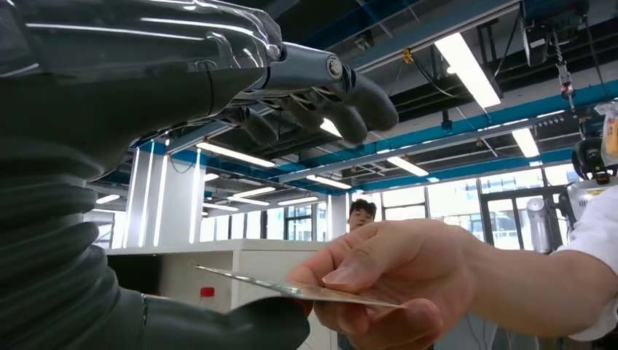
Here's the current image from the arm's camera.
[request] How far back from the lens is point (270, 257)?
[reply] Roughly 45 centimeters.
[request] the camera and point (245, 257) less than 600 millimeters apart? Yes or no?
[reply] yes
